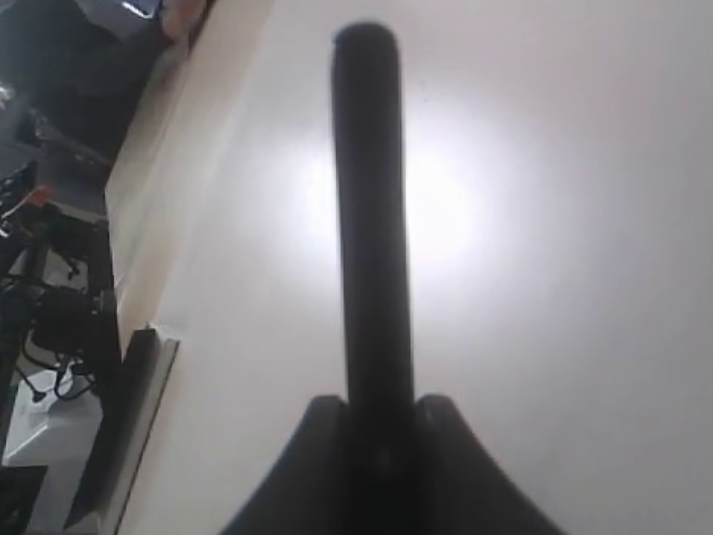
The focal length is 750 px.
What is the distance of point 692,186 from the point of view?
0.769 feet

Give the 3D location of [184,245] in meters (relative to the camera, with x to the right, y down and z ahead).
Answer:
(-0.222, -0.029, 0.971)

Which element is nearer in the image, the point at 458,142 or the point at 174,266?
the point at 458,142

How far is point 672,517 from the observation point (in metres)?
0.20

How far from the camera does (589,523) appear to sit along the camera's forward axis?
23.0 centimetres

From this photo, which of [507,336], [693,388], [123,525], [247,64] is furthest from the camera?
[247,64]

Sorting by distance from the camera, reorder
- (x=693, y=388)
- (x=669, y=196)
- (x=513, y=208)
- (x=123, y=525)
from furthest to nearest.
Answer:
(x=123, y=525), (x=513, y=208), (x=669, y=196), (x=693, y=388)

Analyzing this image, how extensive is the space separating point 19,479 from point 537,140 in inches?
59.98

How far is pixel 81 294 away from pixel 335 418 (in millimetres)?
1405

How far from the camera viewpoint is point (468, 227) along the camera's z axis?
34.9cm

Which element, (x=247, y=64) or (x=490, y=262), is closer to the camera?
(x=490, y=262)

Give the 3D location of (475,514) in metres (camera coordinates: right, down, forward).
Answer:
(0.013, 0.027, 0.082)

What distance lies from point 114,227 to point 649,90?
5.901 ft

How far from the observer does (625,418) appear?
23.0 centimetres

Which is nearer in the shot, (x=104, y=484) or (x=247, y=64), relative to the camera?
(x=104, y=484)

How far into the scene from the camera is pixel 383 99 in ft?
0.30

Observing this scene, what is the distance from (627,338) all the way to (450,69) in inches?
8.97

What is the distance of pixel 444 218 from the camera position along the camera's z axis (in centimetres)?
37.2

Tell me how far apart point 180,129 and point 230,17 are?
23.2 cm

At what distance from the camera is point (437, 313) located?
349 mm

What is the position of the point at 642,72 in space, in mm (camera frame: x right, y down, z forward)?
(105, -72, 273)

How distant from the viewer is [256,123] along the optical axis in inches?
32.36

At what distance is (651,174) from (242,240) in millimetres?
509
